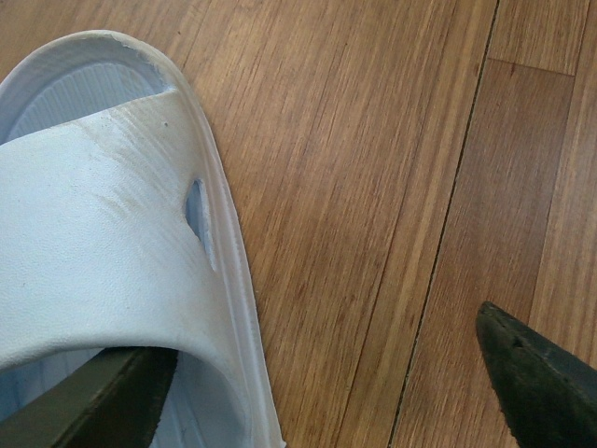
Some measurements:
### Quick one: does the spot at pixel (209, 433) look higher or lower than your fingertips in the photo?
Lower

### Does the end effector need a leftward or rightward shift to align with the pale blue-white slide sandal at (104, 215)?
Left!

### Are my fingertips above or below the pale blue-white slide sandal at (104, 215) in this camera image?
Below

